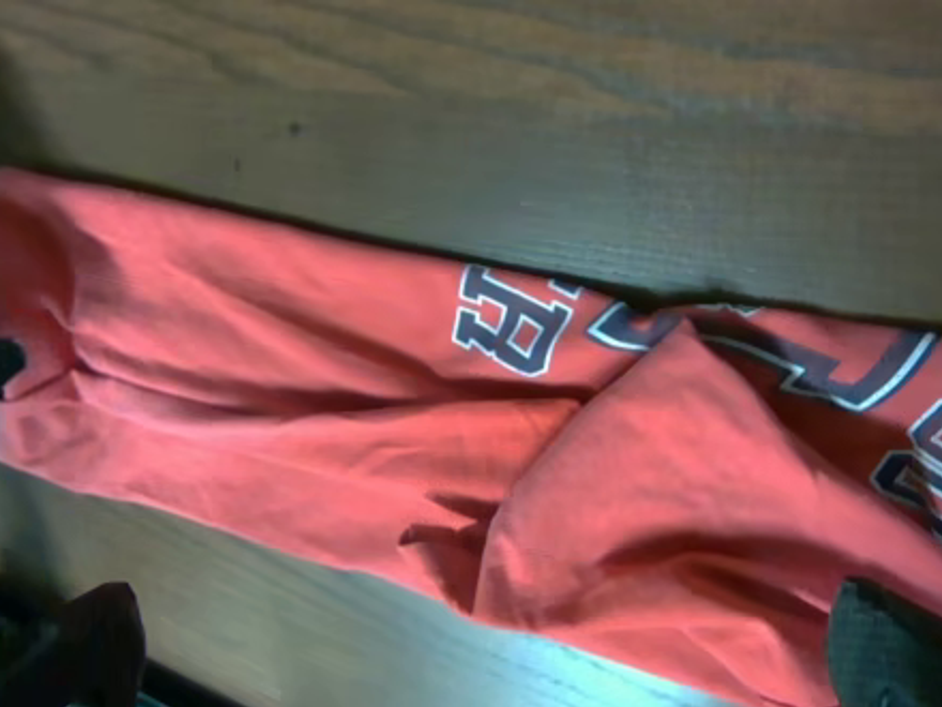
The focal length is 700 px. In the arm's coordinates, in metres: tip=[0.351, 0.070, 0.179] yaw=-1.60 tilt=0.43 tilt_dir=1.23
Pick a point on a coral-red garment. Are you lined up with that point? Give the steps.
Coral-red garment: pixel (626, 478)
Where the gripper would land: (673, 352)
Error right in the image ~ -0.013 m
Error up in the image ~ -0.048 m
Image right, in the arm's axes = (cos(yaw), sin(yaw)) = (cos(-1.60), sin(-1.60)) = (-0.029, -1.000)
Image up, in the arm's axes = (-sin(yaw), cos(yaw)) = (1.000, -0.029)
Move = error right * image right + error up * image up = -0.013 * (-0.029, -1.000) + (-0.048) * (1.000, -0.029) = (-0.048, 0.014) m
New position = tip + move = (0.351, 0.070) + (-0.048, 0.014) = (0.303, 0.084) m
Distance to move = sqrt((-0.048)**2 + 0.014**2) = 0.050 m
Lined up (within 0.02 m)? 0.050 >= 0.02, so no
